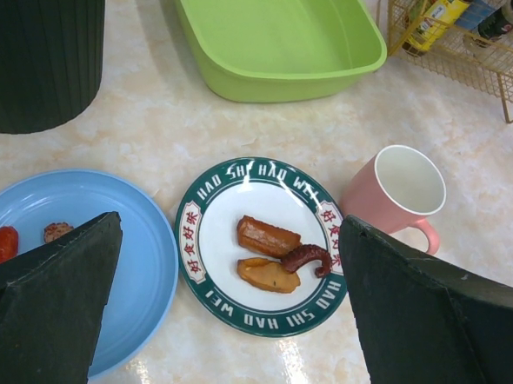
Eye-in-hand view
**Question:** To guide a person at the camera from the red sausage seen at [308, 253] to the pink mug, do I say go left or right?
**Answer:** right

**Question:** Suppose the picture is spun 180°: on which side of the pink mug does the red sausage land, left or right?
**Answer:** right

**Question:** If you slide a card upward over the picture from the bottom, which of the red sausage or the pink mug disappears later?
**Answer:** the pink mug

